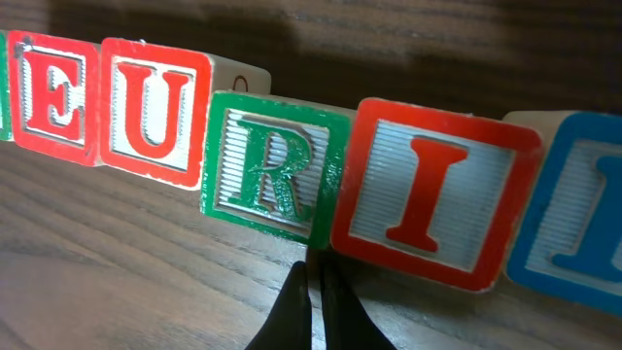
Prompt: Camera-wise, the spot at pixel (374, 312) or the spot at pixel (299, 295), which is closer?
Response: the spot at pixel (299, 295)

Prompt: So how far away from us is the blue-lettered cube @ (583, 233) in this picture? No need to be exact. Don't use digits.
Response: fifty millimetres

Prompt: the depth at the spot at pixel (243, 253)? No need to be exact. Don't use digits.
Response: one hundred seven millimetres

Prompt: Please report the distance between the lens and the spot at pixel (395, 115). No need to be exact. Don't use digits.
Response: fifty-five millimetres

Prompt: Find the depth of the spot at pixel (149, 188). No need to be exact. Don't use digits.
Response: one hundred fourteen millimetres

